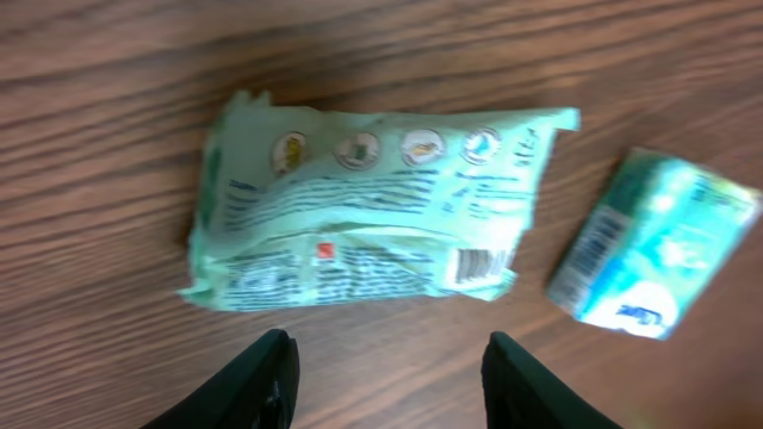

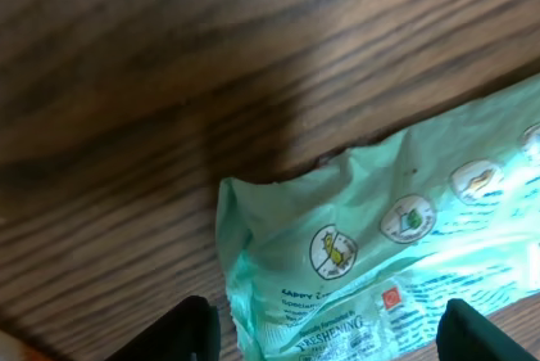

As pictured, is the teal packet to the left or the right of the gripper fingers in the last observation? right
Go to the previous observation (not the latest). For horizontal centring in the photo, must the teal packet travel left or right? left
